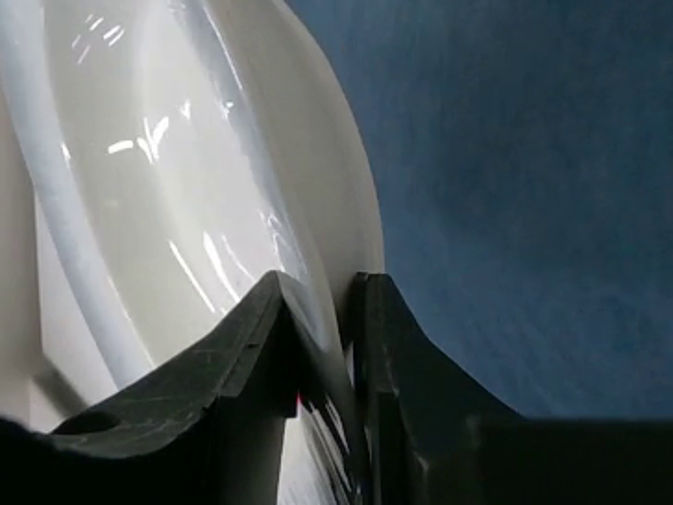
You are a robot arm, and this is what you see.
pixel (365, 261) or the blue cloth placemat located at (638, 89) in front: Pixel (365, 261)
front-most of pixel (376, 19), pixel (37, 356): Pixel (376, 19)
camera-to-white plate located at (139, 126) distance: 0.24 m
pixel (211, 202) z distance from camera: 0.23 m
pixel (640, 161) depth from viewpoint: 0.24 m
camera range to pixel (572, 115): 0.26 m
